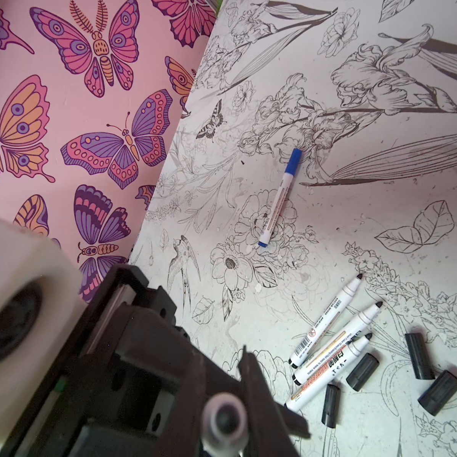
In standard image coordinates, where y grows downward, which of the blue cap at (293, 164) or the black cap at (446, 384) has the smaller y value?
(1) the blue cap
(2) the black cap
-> 1
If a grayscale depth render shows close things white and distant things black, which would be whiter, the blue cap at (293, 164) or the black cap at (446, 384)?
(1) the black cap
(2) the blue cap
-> 1
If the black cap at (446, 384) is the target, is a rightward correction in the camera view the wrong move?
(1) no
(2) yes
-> 1
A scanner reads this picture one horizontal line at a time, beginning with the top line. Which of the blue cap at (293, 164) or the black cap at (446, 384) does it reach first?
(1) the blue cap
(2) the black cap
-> 1
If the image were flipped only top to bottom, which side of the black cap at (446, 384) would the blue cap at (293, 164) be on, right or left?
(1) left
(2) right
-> 1
